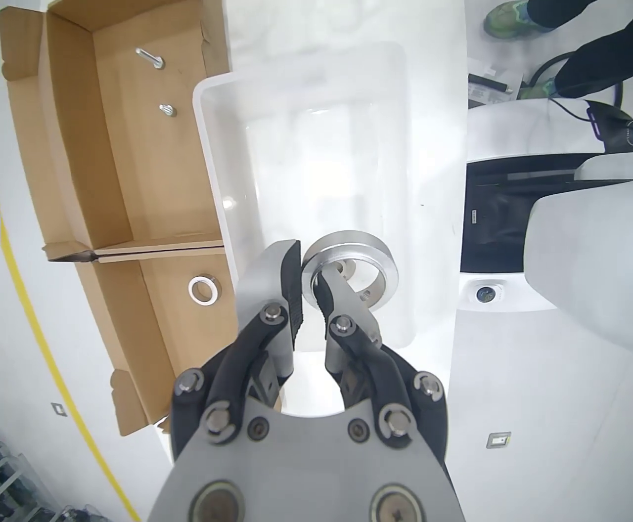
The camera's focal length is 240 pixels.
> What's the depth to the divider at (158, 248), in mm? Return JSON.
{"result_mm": 299}
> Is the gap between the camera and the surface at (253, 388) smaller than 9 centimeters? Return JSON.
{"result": true}
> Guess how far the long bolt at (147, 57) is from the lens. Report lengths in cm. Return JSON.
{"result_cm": 27.3}
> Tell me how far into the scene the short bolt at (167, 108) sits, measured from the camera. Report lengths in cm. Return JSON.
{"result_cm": 30.1}
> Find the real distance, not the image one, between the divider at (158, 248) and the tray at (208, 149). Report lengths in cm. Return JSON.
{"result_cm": 14.8}
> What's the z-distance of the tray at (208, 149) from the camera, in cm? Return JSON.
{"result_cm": 23.3}
